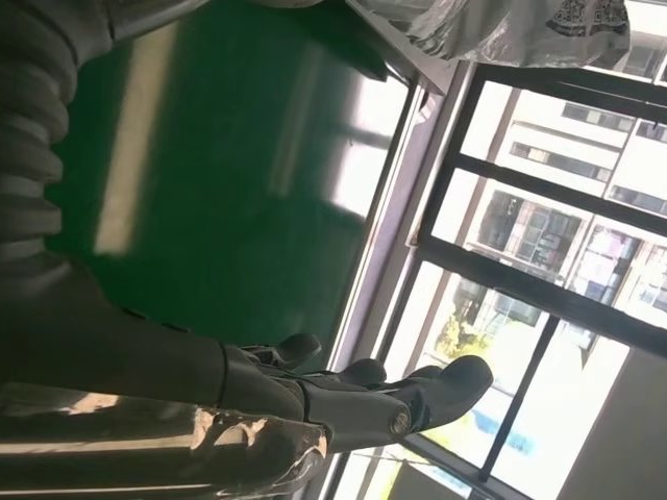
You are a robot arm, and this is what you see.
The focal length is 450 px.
**Please tell me the depth of point [493, 179] as seen from the camera. Use m. Digits only.**
2.64

**From the camera, how far is point [468, 208] (m)? Digits only.**
2.70

**Range to point [491, 136] (m)? Digits only.**
2.66

**I'd like to know the distance between point [491, 136] and point [479, 342]. Use m. Digits only.**
1.25

**If I'm looking through this camera, how far away is point [479, 342] (m)? Digits only.**
2.68

**how far apart point [468, 208] and point [493, 179]
Use m. Digits only.**
0.23

